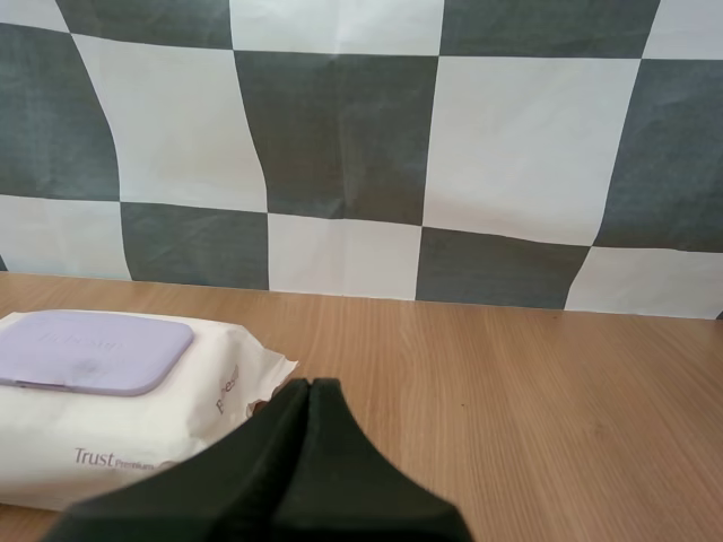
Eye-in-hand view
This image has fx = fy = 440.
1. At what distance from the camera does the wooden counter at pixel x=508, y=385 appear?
Somewhere near 35.2 cm.
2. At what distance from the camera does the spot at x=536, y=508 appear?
Somewhere near 25.6 cm.
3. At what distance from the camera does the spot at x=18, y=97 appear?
Somewhere near 40.7 cm.
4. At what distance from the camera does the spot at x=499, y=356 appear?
Somewhere near 38.6 cm.
